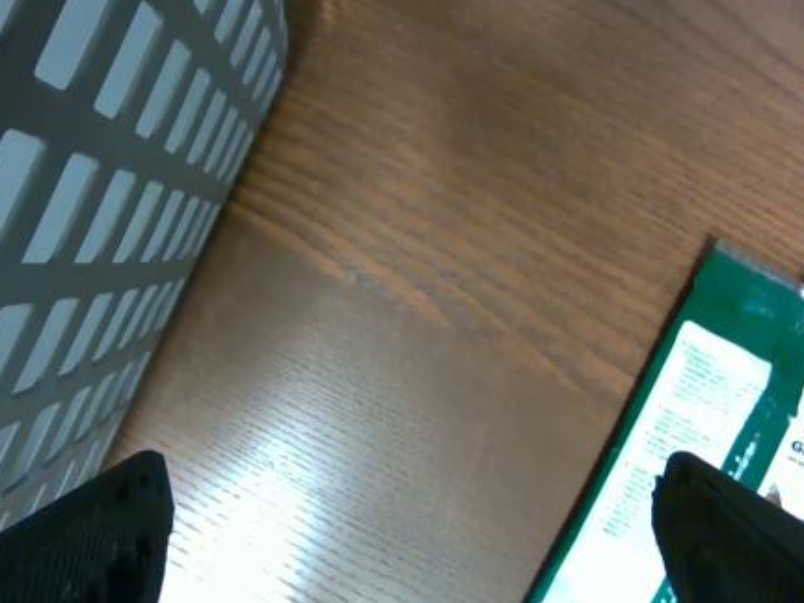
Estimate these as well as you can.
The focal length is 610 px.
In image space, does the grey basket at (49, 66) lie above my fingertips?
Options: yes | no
yes
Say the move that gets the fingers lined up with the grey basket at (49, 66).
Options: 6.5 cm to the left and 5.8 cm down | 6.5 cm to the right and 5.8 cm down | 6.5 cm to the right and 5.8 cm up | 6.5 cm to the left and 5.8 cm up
6.5 cm to the left and 5.8 cm up
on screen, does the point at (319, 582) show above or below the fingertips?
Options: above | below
below
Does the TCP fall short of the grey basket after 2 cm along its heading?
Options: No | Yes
Yes
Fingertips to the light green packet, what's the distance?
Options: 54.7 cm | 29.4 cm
29.4 cm
